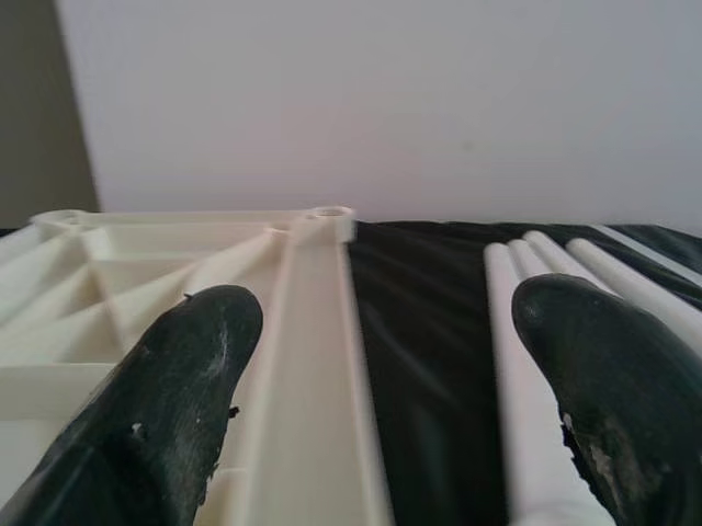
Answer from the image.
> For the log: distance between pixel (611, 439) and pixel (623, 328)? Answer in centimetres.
1.7
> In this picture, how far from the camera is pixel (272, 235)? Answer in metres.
0.474
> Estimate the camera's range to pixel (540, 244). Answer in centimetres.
47.3
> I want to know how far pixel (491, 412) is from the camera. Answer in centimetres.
23.7
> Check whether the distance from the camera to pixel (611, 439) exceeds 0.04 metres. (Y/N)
Y
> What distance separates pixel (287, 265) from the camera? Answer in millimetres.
394
